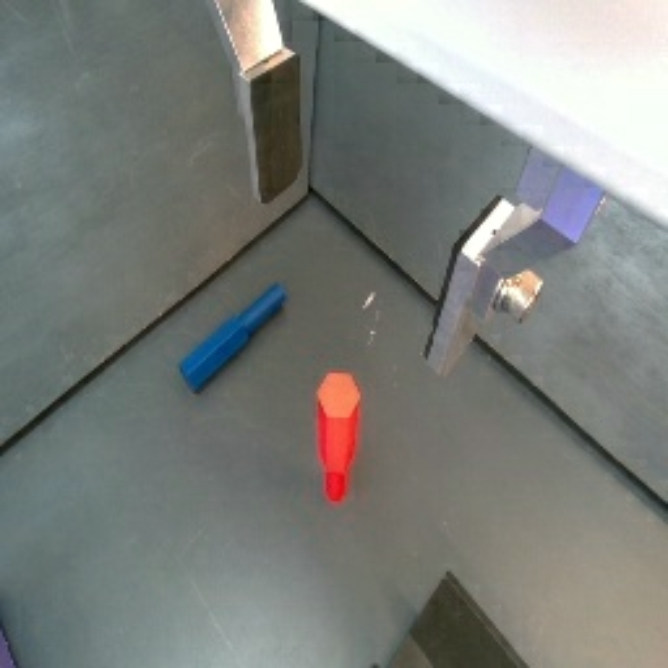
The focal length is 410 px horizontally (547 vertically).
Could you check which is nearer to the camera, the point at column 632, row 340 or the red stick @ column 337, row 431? The red stick @ column 337, row 431 is closer to the camera.
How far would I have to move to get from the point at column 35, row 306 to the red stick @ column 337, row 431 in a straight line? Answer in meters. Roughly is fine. Just about 0.25 m.
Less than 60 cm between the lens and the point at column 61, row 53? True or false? true
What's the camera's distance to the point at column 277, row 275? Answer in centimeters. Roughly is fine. Estimated at 39 cm.
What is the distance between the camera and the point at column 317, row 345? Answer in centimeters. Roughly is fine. That's 35 cm.
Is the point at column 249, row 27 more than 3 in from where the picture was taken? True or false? true
